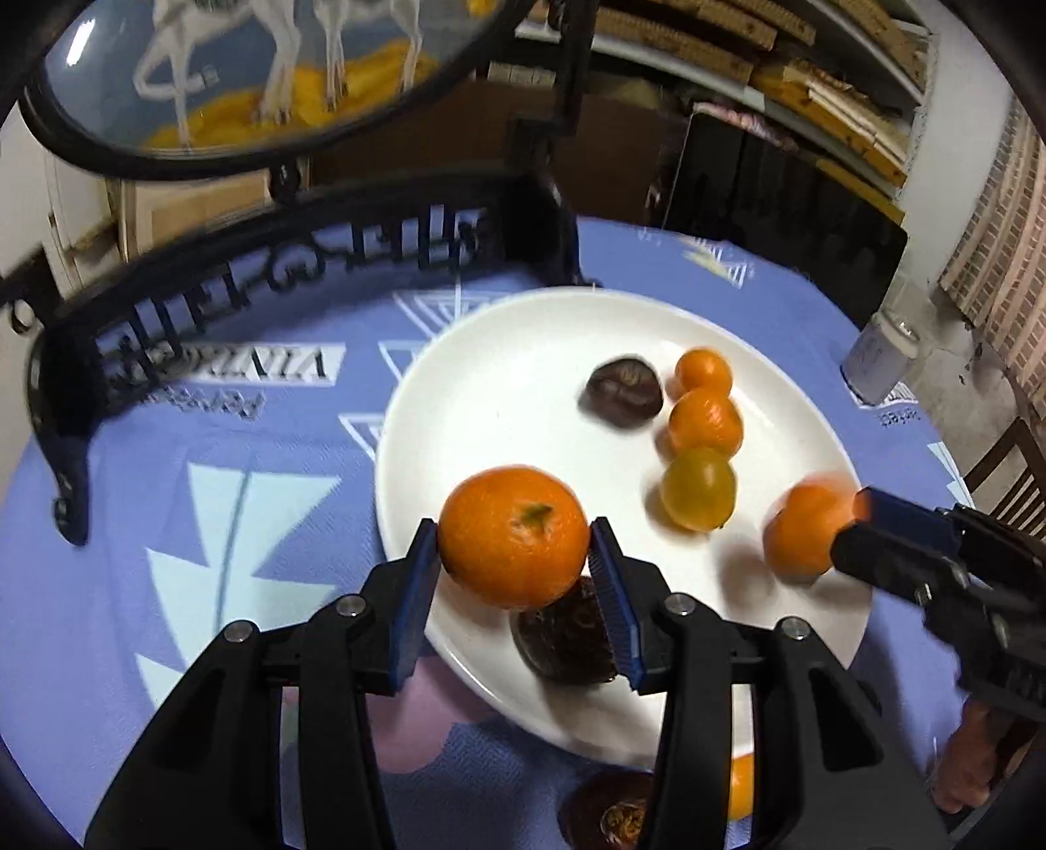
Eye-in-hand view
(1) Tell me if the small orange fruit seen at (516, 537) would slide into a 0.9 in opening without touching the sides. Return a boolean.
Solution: false
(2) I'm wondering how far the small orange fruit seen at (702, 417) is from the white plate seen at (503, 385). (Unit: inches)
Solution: 4.0 in
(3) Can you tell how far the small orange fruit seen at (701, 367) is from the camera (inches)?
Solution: 8.2 in
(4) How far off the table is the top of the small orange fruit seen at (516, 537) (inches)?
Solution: 2.6 in
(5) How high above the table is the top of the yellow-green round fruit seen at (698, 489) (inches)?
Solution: 1.5 in
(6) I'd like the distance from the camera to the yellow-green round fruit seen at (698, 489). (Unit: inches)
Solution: 6.2 in
